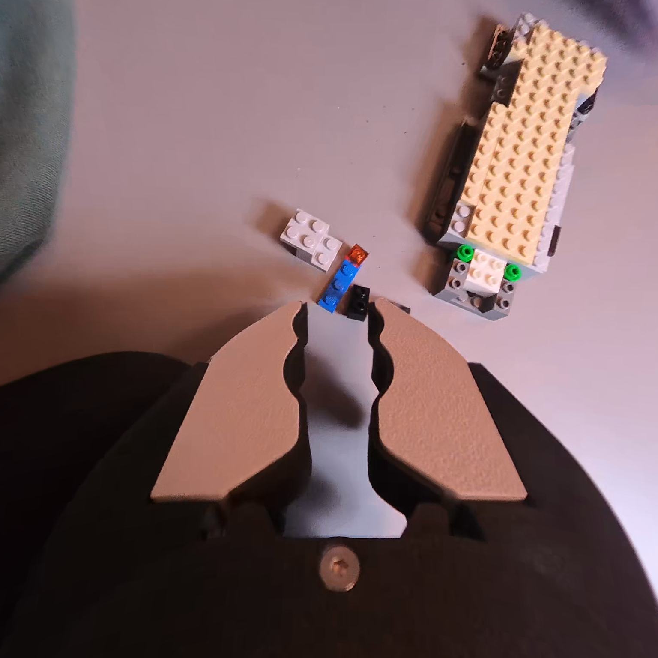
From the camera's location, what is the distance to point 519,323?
6.57 inches

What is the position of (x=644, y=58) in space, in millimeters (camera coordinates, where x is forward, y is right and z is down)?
(203, 193, -166)

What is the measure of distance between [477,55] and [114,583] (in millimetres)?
262

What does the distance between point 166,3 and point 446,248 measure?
0.184m

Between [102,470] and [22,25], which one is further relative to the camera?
[22,25]

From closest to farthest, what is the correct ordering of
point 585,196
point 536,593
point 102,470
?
1. point 536,593
2. point 102,470
3. point 585,196

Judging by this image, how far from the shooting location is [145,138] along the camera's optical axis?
160 mm

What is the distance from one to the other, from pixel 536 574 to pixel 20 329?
18.3 centimetres

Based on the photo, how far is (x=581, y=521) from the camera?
0.058 m

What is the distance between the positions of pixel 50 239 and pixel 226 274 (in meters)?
0.073

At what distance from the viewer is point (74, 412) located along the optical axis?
4.92 inches

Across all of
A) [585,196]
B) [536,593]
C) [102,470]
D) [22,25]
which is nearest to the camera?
[536,593]

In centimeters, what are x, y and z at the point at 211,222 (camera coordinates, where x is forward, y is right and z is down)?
(15.8, -5.3, -4.8)

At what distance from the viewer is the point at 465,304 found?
0.530 feet

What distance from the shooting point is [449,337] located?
6.37 inches

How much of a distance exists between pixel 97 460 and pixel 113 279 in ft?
0.238

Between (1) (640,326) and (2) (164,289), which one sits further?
(1) (640,326)

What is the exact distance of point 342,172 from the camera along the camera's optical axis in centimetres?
16.9

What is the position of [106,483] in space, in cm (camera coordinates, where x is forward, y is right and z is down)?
(6.6, -4.1, 2.9)

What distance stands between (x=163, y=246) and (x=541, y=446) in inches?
6.12

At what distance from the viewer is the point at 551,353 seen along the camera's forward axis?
6.54 inches

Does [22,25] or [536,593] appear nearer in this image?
[536,593]

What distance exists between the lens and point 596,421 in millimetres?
163
